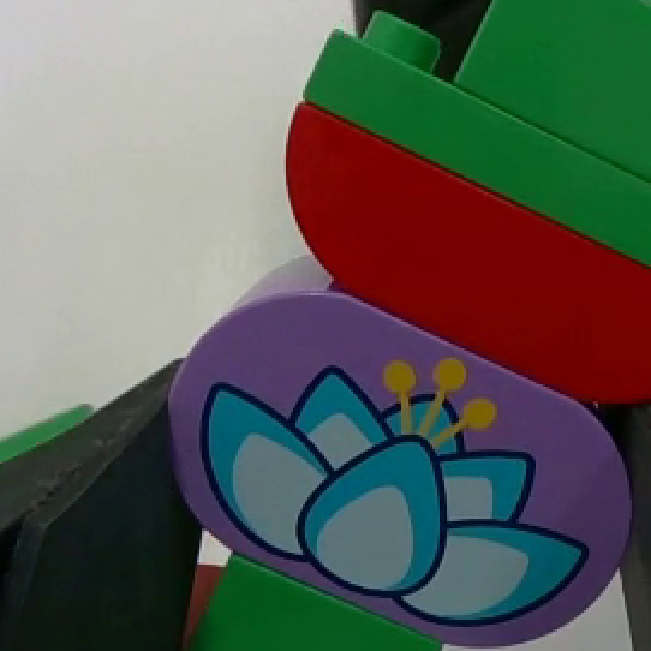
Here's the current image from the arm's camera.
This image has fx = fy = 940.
If the purple flower-printed brick @ <368, 460> and the green brick @ <277, 642> were each packed in a box cut exactly to size, which box would the green brick @ <277, 642> go into, the bigger box or the smaller box?
A. the bigger box
B. the smaller box
Answer: B.
If a horizontal line swept up the image from its bottom edge, which would it touch first, the green brick @ <277, 642> or the purple flower-printed brick @ <368, 460>?
A. the purple flower-printed brick
B. the green brick
Answer: B.
If the arm's fingers were set just wide enough for the green brick @ <277, 642>, would they be too wide for the purple flower-printed brick @ <368, 460>?
A. yes
B. no
Answer: B.
